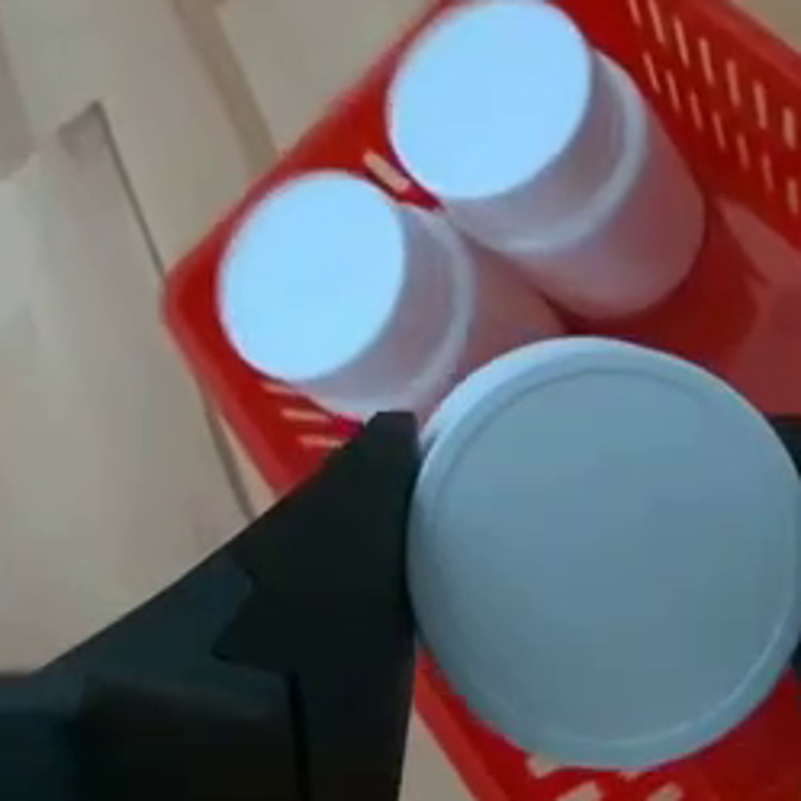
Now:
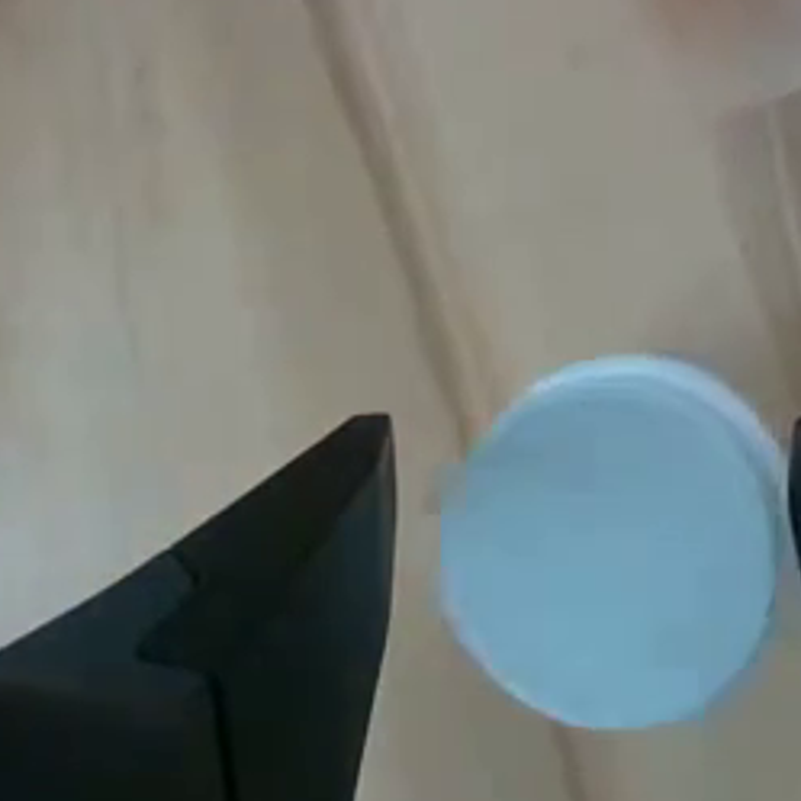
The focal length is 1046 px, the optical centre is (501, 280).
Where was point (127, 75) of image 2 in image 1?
out of view
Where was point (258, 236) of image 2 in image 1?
out of view
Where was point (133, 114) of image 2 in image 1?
out of view
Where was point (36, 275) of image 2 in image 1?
out of view
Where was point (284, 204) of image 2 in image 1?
out of view
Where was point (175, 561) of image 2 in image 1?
on the gripper
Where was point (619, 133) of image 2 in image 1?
out of view
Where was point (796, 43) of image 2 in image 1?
out of view
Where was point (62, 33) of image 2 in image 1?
out of view
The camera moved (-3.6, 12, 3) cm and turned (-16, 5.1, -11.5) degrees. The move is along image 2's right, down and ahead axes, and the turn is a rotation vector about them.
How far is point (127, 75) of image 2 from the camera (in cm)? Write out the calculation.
Same point in image 1: out of view, so can't triangulate
Depth: about 22.9 cm
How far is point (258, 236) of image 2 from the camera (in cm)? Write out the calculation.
Same point in image 1: out of view, so can't triangulate
Depth: about 21.7 cm
